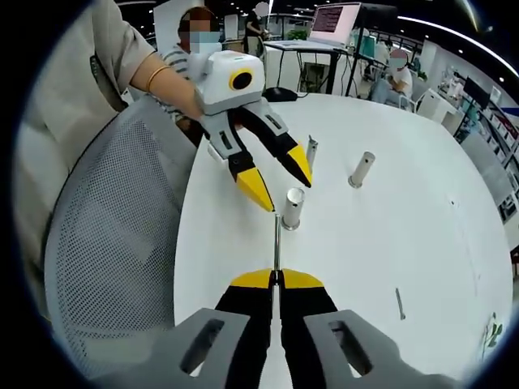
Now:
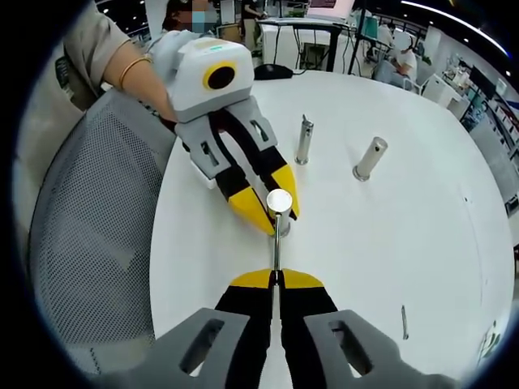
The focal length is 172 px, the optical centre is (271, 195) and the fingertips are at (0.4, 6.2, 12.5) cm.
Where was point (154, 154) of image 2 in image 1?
[177, 160]
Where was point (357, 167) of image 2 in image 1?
[351, 177]
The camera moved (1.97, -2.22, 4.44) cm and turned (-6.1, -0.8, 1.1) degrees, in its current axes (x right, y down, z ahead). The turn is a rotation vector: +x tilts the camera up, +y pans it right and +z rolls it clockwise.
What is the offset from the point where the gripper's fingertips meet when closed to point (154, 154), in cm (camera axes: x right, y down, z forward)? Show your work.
Same point in image 1: (177, 160)
Lens distortion: too large to triangulate
Depth ≈ 22.4 cm
Right of the camera ≈ -18.8 cm
Down from the camera ≈ -6.6 cm
Offset = (right, down, depth) - fingertips = (-18.8, -6.6, 22.4) - (0.4, 6.2, 12.5) = (-19.2, -12.8, 9.9) cm
Between the fingers? no
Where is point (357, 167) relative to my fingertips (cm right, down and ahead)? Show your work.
Same point in image 1: (351, 177)
Lens distortion: too large to triangulate
Depth ≈ 21.4 cm
Right of the camera ≈ 11.9 cm
Down from the camera ≈ -3.9 cm
Offset = (right, down, depth) - fingertips = (11.9, -3.9, 21.4) - (0.4, 6.2, 12.5) = (11.5, -10.1, 8.9) cm
Between the fingers? no
